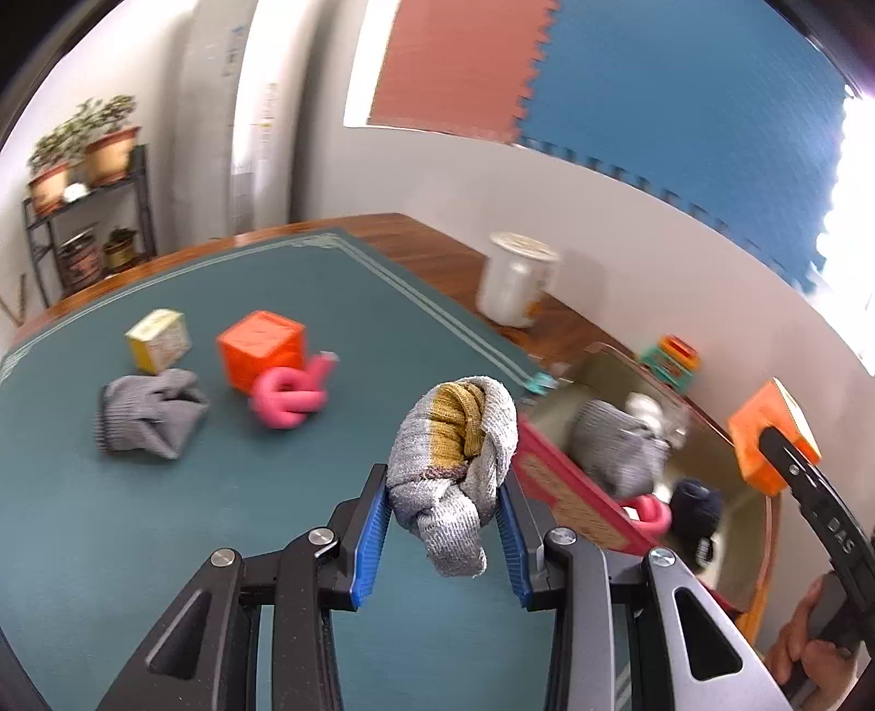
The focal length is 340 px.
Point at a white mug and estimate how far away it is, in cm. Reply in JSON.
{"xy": [520, 262], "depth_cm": 36.7}
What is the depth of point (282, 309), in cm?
37.0
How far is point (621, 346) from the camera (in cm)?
45.8
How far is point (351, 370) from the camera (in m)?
0.312
